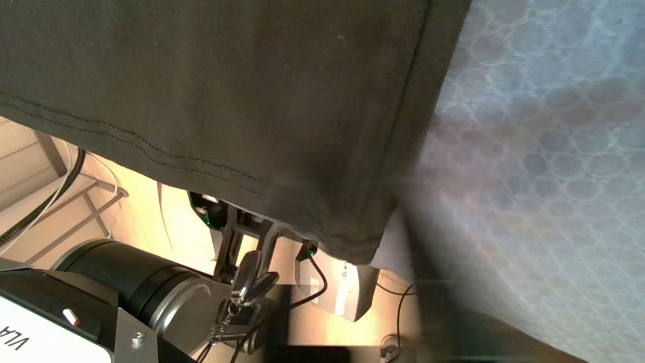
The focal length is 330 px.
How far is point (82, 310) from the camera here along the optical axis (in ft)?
1.11

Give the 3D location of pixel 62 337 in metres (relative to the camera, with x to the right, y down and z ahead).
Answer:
(-0.247, 0.144, 0.308)

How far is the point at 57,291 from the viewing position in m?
0.35

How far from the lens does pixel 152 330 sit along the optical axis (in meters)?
0.34

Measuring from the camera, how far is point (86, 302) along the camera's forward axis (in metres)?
0.35

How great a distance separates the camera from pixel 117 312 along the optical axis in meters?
0.35

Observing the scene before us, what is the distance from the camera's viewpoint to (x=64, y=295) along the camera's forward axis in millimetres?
348

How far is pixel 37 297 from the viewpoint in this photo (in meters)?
0.33

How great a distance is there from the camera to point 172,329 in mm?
394

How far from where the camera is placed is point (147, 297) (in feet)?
1.29

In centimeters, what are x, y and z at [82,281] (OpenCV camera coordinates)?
(-28.5, 11.4, 38.6)

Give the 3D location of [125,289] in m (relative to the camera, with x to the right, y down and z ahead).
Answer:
(-0.241, 0.127, 0.396)
